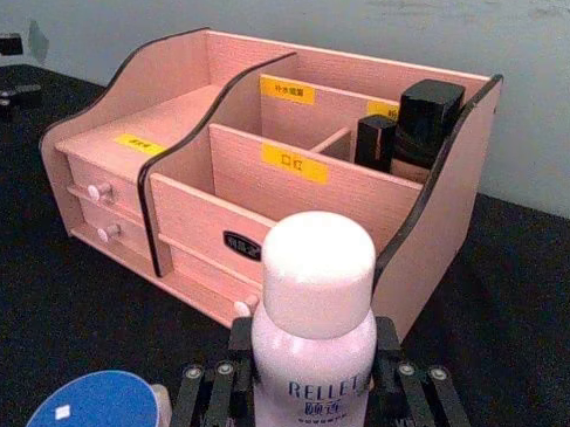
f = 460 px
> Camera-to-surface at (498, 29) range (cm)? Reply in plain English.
It's 37.6 centimetres away.
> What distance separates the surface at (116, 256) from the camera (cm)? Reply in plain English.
It's roughly 35.9 centimetres from the lens.
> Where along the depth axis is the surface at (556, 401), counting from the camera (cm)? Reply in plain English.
25.7 centimetres, roughly.
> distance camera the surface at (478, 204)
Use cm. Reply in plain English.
42.3 centimetres.
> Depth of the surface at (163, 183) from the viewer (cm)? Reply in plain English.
Depth: 28.7 centimetres.
